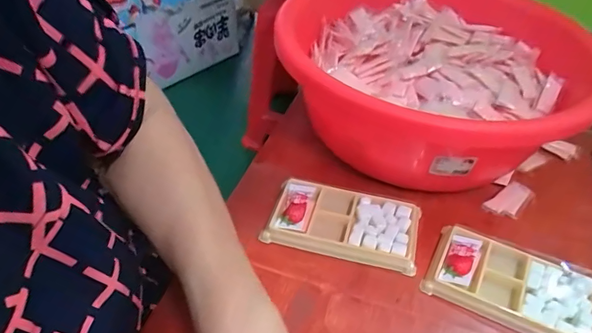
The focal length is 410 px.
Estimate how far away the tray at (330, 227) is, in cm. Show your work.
Edges: (273, 209), (417, 242)
True size ≈ 13.6 cm
Apparent size = √((417 - 273)² + (242 - 209)²) = 148 px
Distance from the camera = focal length · true size / apparent size = 410 · 13.6 / 148 = 37.7 cm
